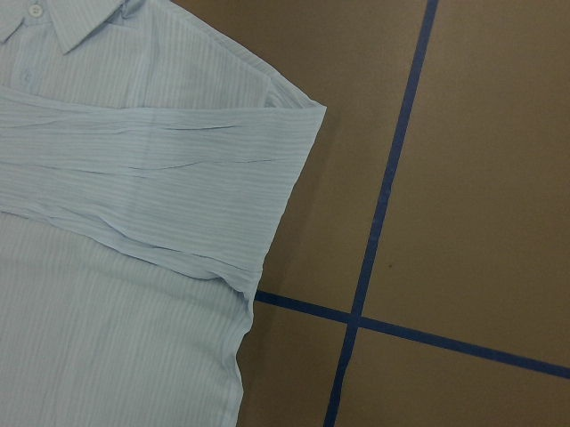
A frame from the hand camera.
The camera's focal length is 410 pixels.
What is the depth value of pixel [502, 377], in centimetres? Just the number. 37.4
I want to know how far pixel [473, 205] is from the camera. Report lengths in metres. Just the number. 0.386
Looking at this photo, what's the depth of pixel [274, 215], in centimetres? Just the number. 37.7
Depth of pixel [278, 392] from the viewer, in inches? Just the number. 15.0
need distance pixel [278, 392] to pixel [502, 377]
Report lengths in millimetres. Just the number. 205
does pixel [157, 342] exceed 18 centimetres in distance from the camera Yes
